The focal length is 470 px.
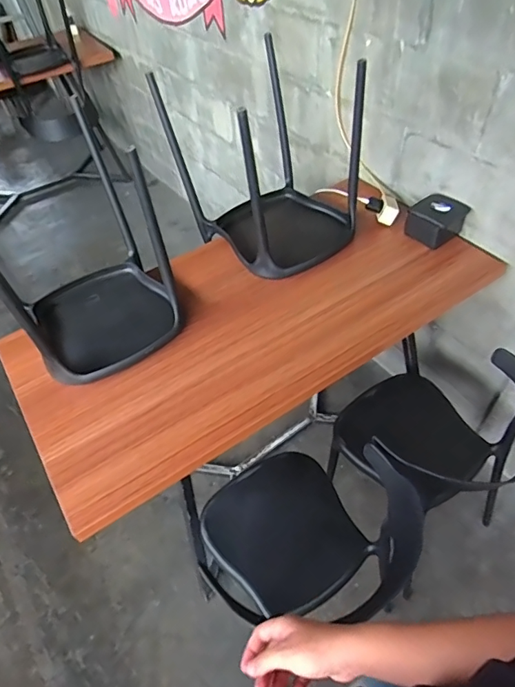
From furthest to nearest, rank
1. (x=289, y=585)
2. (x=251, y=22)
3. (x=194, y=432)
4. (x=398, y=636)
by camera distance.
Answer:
1. (x=251, y=22)
2. (x=289, y=585)
3. (x=194, y=432)
4. (x=398, y=636)

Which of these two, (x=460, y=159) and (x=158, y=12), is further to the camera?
(x=158, y=12)

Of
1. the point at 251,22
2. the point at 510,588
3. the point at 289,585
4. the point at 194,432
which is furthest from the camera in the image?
the point at 251,22

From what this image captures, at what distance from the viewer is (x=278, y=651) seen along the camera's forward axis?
0.512 meters

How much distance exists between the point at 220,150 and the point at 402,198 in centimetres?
118.9

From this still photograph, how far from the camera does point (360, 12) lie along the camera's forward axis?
4.167 ft

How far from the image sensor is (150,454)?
35.92 inches

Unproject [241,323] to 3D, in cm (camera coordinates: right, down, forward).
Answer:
(-3.8, -4.8, 112.9)

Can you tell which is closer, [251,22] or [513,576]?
[513,576]

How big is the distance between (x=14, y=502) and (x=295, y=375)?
4.190 ft

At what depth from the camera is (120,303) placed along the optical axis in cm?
129.8

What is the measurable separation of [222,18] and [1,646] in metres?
2.290

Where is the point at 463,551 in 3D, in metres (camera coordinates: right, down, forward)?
(0.671, 0.677, 1.484)

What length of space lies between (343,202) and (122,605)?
1438 millimetres

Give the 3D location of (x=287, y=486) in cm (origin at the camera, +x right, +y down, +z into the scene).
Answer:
(7.6, 36.7, 118.0)

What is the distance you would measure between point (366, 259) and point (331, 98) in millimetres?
534

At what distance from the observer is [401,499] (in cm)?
91.6

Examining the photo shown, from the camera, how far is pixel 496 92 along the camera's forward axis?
3.552 feet

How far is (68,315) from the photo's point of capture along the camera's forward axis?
1.247 meters

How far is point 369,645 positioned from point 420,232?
1.091 meters

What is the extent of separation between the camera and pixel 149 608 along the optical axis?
4.737ft

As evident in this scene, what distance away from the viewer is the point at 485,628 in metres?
0.441

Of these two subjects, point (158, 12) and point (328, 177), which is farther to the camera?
point (158, 12)
